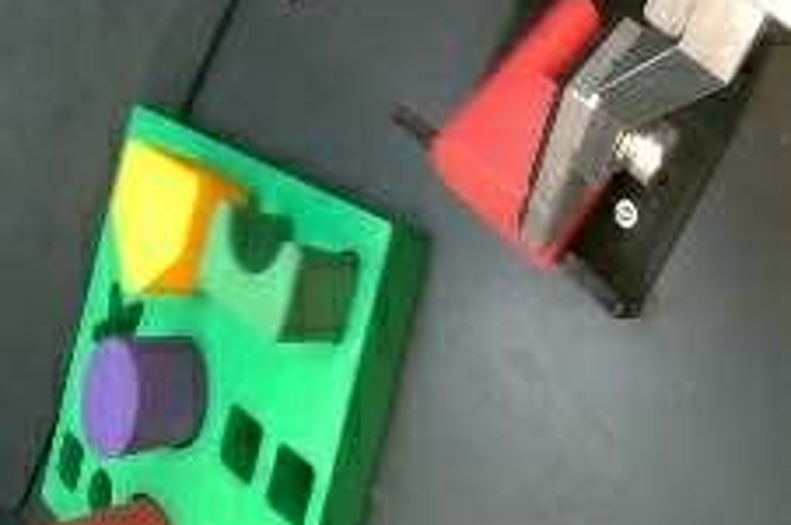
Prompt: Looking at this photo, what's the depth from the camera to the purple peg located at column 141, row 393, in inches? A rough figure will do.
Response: 12in

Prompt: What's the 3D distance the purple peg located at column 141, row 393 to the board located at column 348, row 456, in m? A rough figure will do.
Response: 0.11m

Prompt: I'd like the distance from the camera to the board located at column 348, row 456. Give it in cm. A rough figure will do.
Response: 30cm

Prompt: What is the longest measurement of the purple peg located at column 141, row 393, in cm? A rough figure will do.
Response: 6cm

